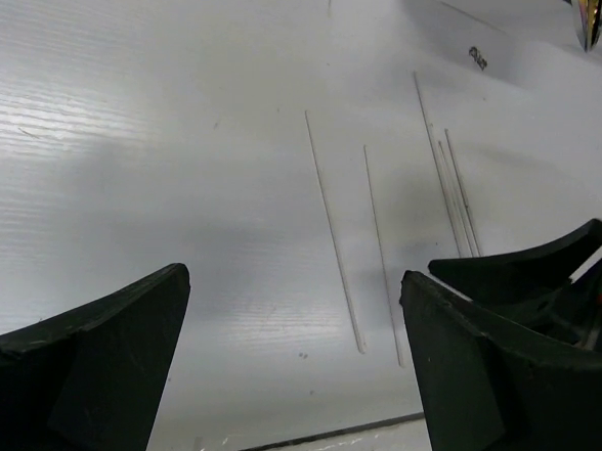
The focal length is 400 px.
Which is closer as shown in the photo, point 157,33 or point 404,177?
point 157,33

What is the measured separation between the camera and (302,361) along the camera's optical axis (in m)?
0.363

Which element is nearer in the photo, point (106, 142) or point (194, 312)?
point (106, 142)

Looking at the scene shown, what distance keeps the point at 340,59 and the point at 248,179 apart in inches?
4.99

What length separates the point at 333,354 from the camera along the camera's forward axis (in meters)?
0.377

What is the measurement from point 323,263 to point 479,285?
0.427 ft

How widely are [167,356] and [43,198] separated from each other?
18.3cm

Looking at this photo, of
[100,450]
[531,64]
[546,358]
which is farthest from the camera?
[531,64]

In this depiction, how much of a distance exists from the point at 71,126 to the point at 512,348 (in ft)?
0.899

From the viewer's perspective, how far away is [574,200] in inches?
20.28

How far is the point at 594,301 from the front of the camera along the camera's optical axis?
198 mm

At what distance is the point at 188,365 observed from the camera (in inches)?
12.43

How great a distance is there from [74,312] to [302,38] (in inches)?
11.04

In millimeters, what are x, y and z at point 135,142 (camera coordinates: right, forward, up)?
(-112, 274, 56)

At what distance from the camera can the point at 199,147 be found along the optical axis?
29.3 cm

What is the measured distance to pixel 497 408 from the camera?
71mm

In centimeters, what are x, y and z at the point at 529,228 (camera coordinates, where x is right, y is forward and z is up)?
(28.0, 48.2, -0.4)

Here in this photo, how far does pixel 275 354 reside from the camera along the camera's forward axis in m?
0.349

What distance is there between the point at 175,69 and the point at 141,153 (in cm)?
6.3

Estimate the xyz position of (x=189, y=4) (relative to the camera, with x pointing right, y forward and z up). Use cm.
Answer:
(-7.6, 27.6, 15.1)

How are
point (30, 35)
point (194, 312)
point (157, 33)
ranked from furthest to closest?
point (194, 312)
point (157, 33)
point (30, 35)

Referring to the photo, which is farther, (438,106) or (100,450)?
(438,106)

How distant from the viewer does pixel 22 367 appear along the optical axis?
2.62 inches
